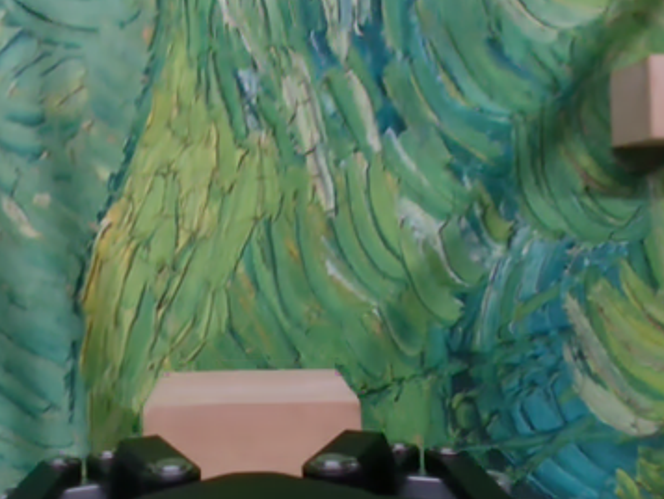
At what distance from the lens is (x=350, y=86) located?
327mm

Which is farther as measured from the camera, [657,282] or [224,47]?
[657,282]

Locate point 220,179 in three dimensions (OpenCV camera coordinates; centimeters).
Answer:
(-4.3, -2.7, 31.8)

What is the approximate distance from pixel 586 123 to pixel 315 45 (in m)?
0.113

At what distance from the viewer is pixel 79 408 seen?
30.5 centimetres

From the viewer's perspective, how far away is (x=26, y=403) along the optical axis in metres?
0.302

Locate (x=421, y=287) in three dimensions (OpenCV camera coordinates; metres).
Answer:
(0.034, 0.015, 0.330)

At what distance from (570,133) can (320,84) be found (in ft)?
0.332

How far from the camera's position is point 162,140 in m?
0.314

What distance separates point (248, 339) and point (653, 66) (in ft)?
0.593

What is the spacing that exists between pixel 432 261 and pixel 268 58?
10.1 cm

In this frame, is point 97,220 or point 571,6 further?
point 571,6

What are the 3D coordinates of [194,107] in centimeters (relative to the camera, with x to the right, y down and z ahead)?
(-5.3, -5.5, 31.6)

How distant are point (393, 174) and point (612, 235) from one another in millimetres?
92

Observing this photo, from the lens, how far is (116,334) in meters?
0.309

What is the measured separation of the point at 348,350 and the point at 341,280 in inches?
1.07

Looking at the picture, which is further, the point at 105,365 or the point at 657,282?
the point at 657,282

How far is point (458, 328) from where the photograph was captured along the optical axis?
334 millimetres

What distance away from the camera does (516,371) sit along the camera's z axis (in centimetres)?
33.7

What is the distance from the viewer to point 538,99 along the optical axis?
0.335m

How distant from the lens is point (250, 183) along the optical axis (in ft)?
1.049
